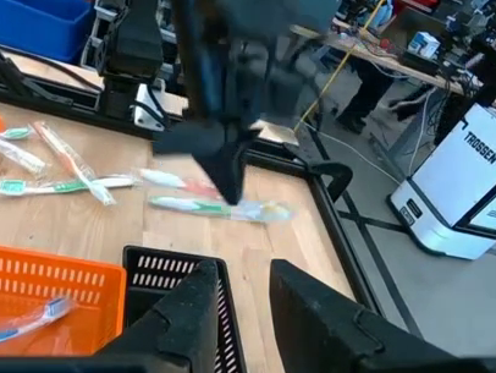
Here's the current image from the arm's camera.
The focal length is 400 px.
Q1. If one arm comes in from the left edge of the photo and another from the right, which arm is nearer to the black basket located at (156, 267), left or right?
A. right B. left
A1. B

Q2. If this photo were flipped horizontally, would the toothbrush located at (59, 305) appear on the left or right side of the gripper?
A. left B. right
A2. B

